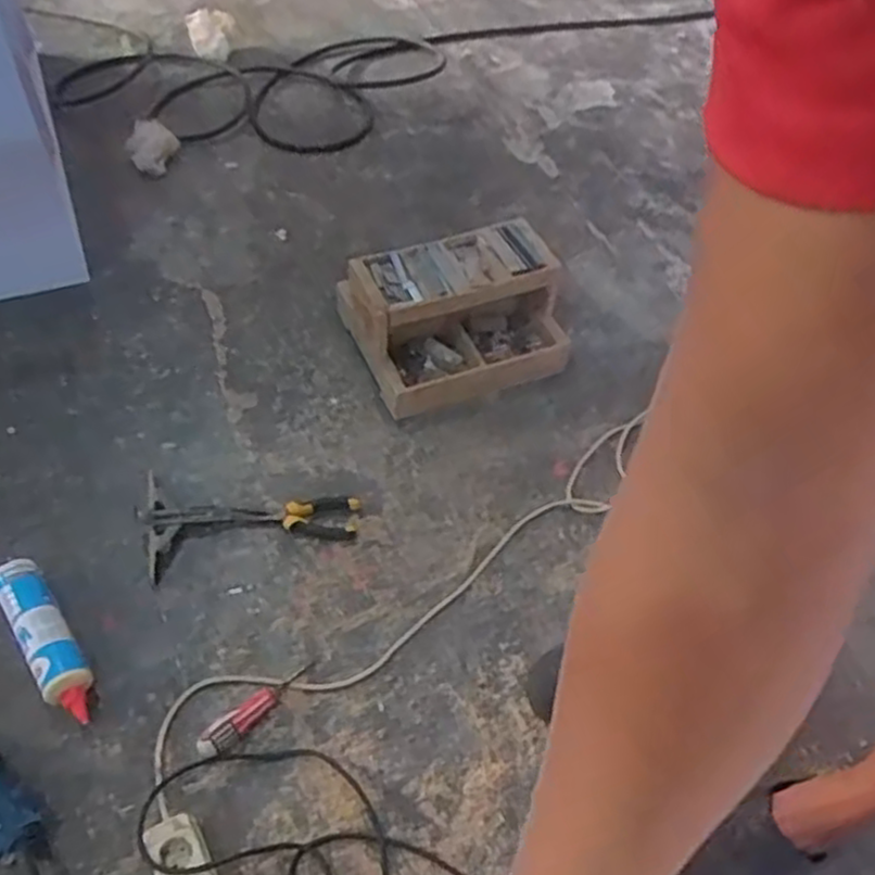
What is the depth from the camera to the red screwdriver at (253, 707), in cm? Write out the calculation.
Edges: (196, 750), (311, 667)
Real size across the view ≈ 18.7 cm
Size in pixels = √((311 − 196)² + (750 − 667)²) = 142 px
Focal length ≈ 800 px
Depth = focal length × real size ÷ size in pixels = 800 × 18.7 ÷ 142 = 105.4 cm
